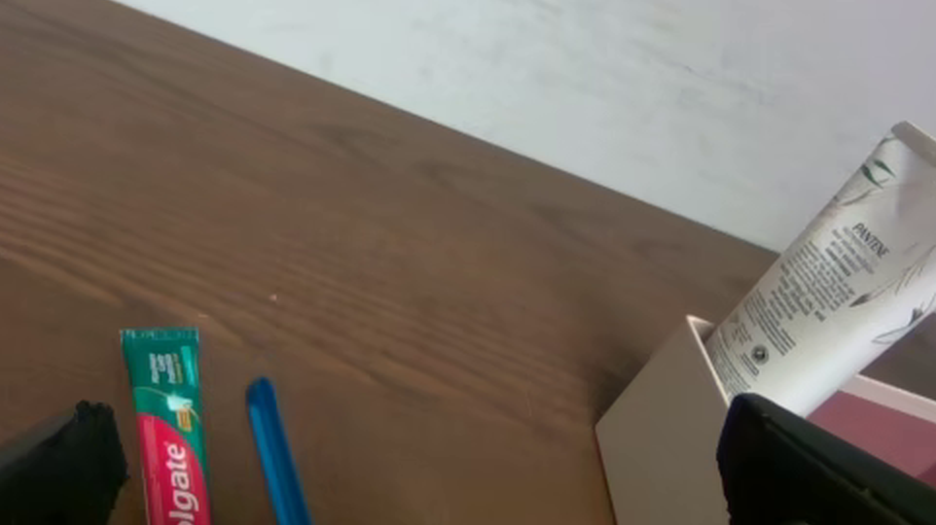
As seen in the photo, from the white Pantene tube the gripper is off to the left.
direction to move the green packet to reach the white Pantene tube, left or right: right
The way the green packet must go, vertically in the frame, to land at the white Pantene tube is up.
